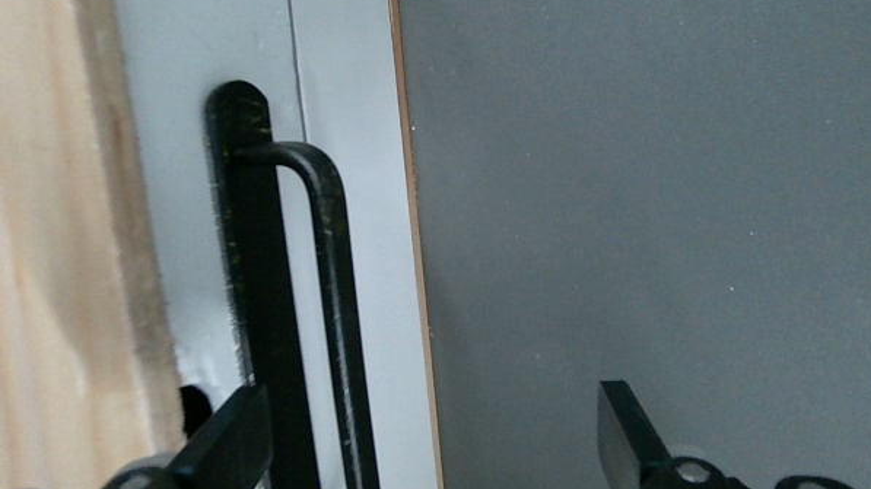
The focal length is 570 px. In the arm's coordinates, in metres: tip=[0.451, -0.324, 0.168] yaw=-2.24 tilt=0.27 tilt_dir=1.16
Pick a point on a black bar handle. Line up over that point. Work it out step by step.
Black bar handle: at (333, 330)
Spot straight below the gripper: (532, 265)
Offset right in the picture ~ -0.041 m
Offset up in the picture ~ 0.018 m (measured parallel to the ground, though from here the point appears below the landing spot)
Picture right, in the arm's axes = (cos(yaw), sin(yaw)) = (cos(-2.24), sin(-2.24)) = (-0.620, -0.784)
Picture up, in the arm's axes = (-sin(yaw), cos(yaw)) = (0.784, -0.620)
Move = offset right * picture right + offset up * picture up = -0.041 * (-0.620, -0.784) + 0.018 * (0.784, -0.620) = (0.040, 0.021) m
Target = tip + move = (0.451, -0.324) + (0.040, 0.021) = (0.491, -0.303) m
Distance to move = sqrt(0.040**2 + 0.021**2) = 0.045 m
Lined up before moving (within 0.02 m)? 0.045 >= 0.02, so no
